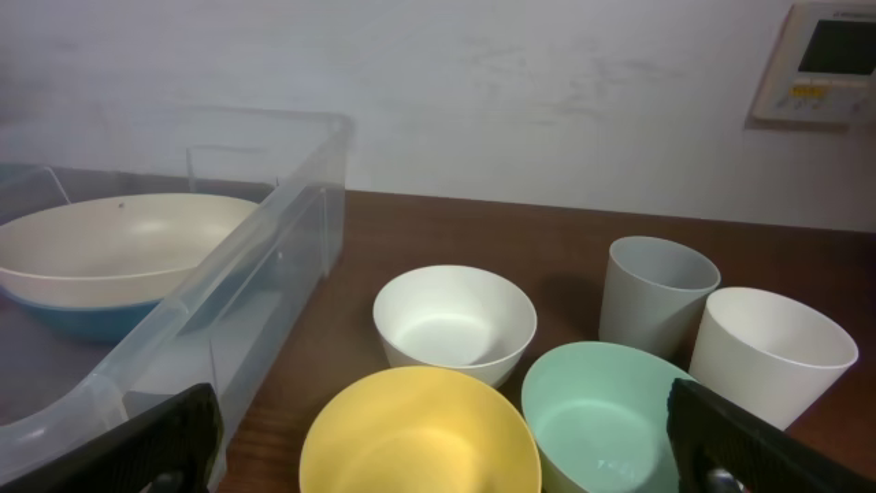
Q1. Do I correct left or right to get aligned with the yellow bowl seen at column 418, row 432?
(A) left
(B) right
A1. A

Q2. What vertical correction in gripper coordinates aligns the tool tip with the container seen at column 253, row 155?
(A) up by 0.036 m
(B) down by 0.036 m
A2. B

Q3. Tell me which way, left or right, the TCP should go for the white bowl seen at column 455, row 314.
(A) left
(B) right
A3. B

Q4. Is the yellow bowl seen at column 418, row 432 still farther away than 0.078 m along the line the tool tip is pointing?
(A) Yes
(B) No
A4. A

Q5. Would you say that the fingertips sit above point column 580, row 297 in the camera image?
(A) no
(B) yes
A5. A

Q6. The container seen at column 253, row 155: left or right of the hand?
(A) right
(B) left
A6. B

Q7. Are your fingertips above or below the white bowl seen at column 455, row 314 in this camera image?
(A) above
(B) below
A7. B

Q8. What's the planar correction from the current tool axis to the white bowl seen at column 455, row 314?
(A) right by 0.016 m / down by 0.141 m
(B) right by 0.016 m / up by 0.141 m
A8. A

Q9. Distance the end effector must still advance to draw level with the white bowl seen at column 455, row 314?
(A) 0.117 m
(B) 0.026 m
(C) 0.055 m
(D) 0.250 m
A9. D

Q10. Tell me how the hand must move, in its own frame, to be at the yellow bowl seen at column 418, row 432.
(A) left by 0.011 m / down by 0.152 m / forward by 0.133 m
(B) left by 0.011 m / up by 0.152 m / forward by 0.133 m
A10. A

